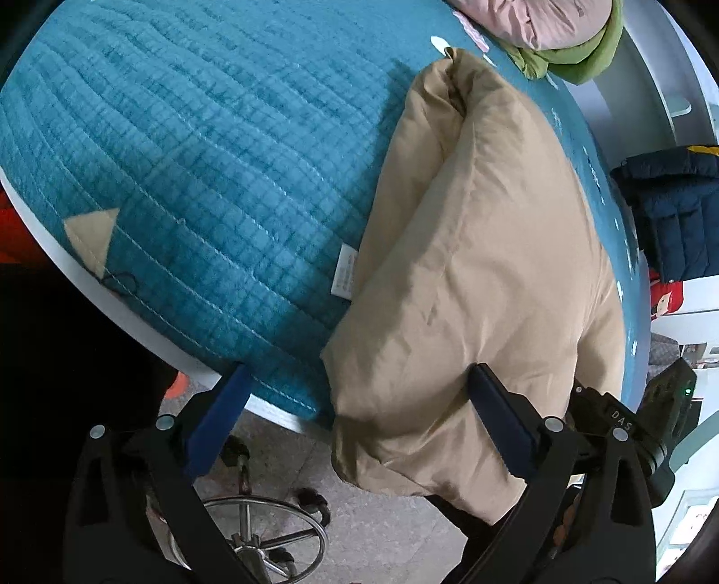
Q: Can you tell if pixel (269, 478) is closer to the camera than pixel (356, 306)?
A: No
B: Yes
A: A
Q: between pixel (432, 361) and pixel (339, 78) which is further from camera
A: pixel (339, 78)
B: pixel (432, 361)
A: A
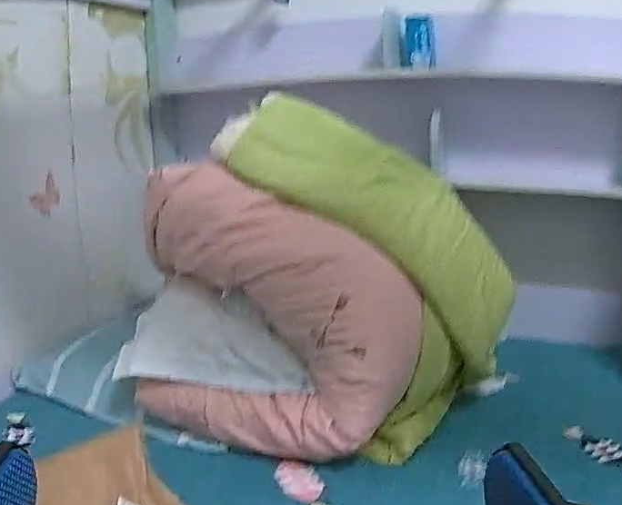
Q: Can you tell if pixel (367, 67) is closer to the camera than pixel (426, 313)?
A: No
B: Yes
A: A
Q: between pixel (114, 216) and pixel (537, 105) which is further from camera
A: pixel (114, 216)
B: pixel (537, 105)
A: A
